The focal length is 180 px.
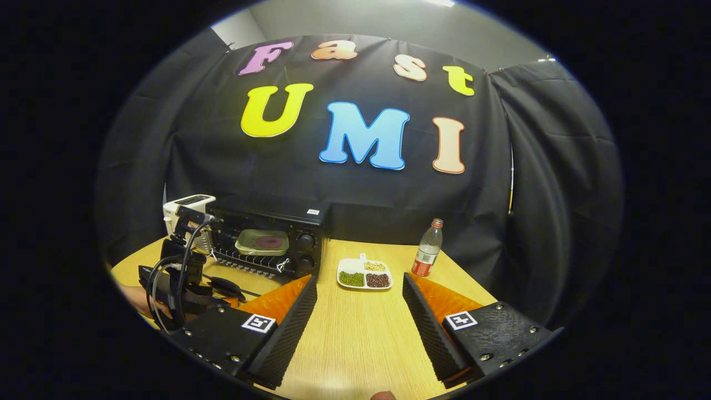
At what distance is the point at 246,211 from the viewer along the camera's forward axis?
15.01 inches

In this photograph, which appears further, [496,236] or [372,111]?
[496,236]

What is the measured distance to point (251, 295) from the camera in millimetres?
307

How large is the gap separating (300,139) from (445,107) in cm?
68.5

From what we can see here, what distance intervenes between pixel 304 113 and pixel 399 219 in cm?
64.0

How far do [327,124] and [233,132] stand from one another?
1.488ft

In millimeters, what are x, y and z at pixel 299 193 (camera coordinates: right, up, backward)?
(-236, 51, -689)

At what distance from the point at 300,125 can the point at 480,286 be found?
0.953m

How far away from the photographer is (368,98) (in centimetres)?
62.8

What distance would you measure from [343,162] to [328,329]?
0.616 metres

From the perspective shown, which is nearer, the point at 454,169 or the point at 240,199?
the point at 240,199

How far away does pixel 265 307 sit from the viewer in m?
0.081

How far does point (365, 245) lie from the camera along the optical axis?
0.715 meters

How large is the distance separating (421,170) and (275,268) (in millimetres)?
660

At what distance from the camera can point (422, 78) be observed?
2.039 feet

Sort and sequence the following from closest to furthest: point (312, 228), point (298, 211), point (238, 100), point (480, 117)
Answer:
point (312, 228) → point (298, 211) → point (238, 100) → point (480, 117)

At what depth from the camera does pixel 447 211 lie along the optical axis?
0.729 metres

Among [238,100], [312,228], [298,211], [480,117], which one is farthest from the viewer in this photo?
[480,117]

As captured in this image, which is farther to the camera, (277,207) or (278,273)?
(277,207)

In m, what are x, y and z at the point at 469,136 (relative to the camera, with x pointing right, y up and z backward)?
(0.538, 0.367, -0.676)

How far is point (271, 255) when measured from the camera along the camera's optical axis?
420mm

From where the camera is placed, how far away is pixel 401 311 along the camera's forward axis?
1.084 ft

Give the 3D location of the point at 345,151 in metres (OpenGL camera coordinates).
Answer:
(-0.047, 0.231, -0.666)
